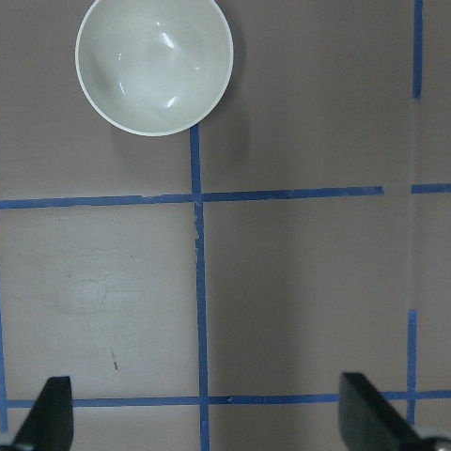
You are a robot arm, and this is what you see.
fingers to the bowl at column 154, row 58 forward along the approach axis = 342 mm.
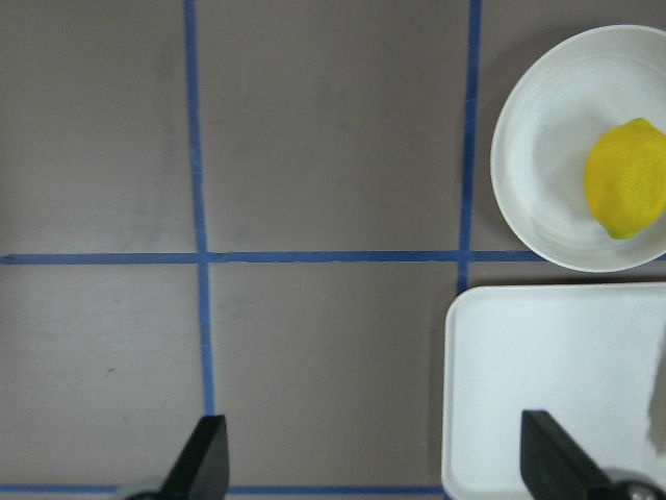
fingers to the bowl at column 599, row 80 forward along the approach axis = 271 mm.
